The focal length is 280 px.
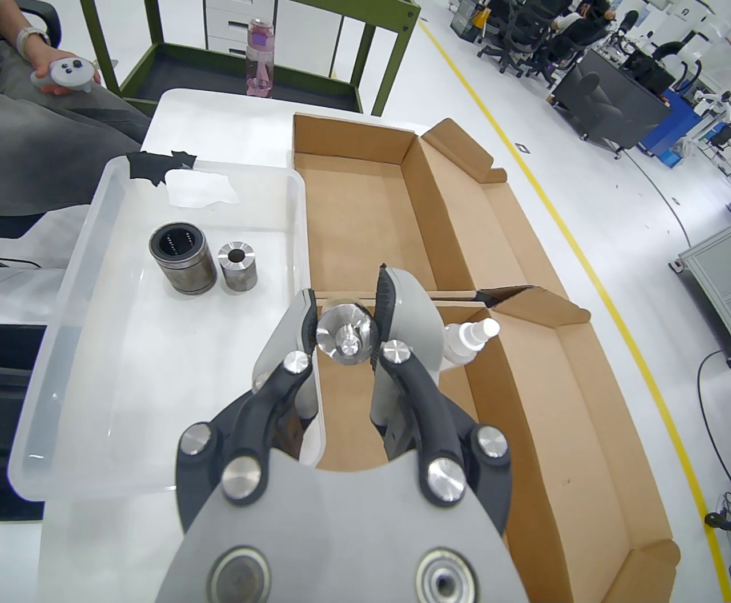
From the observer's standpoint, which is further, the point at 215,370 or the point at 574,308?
the point at 574,308

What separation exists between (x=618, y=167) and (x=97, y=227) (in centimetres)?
427.4

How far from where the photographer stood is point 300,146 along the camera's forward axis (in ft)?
1.53

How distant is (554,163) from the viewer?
223.9 cm

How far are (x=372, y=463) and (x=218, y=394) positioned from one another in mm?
177

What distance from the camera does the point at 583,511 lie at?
26.3 cm

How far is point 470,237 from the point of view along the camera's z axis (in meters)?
0.40

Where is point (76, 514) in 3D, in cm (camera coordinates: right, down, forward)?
(-24.4, 19.7, 20.7)

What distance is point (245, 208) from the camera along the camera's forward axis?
0.35 m

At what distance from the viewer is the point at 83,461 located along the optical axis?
226mm

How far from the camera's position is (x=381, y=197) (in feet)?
1.55

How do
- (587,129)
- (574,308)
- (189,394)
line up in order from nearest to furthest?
(189,394) → (574,308) → (587,129)

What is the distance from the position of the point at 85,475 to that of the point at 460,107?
2.82m

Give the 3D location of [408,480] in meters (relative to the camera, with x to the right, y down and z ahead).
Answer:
(0.011, 0.041, 0.057)

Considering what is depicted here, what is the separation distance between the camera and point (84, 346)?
266 millimetres

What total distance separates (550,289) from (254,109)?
646 millimetres

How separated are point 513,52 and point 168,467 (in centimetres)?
475.5

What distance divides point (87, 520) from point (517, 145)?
2852 millimetres

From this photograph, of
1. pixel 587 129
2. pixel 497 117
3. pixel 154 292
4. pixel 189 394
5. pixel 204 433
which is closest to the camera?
pixel 204 433

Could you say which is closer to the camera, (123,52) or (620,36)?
(123,52)

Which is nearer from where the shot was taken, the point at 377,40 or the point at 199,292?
the point at 199,292

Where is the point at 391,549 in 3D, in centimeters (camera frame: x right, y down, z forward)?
(0.6, 4.7, 4.7)

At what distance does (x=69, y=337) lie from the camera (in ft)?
0.66
